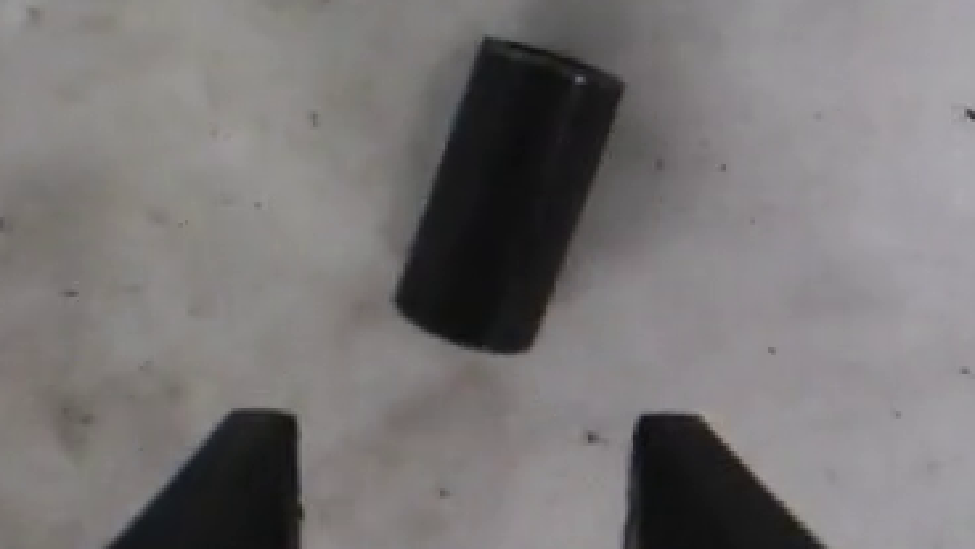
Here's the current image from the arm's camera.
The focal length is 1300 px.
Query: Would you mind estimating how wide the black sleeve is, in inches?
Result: 0.7
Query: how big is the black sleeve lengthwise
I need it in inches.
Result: 1.3
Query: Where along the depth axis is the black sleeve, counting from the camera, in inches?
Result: 5.6
